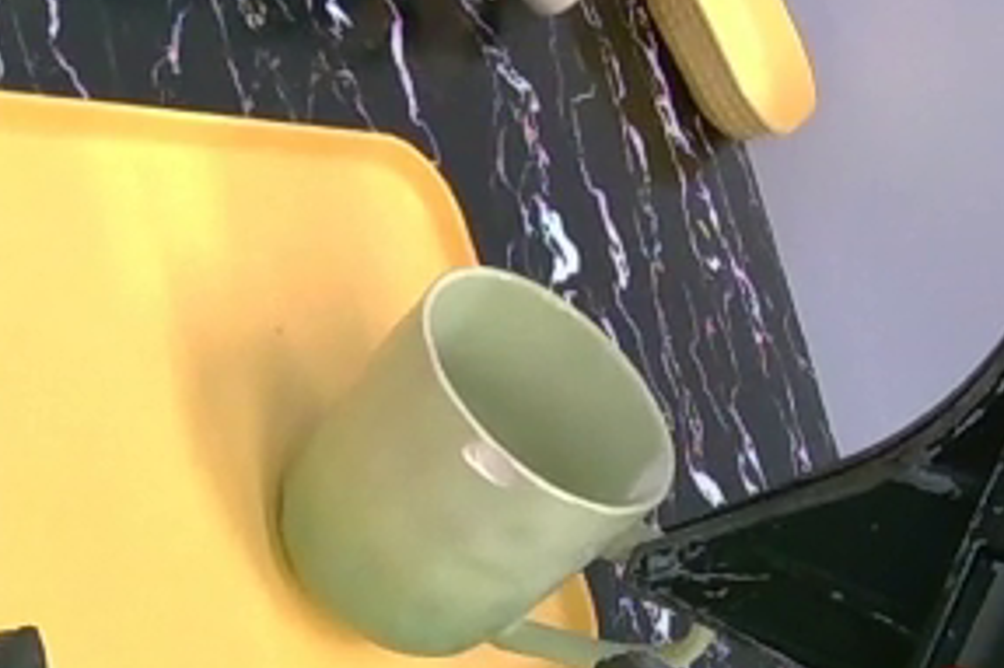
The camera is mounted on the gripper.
Judging by eye, the pale grey-white mug is 36 cm from the camera.
The estimated width of the pale grey-white mug is 10 cm.
The estimated depth of the tray at (33,334) from the camera is 37 cm.
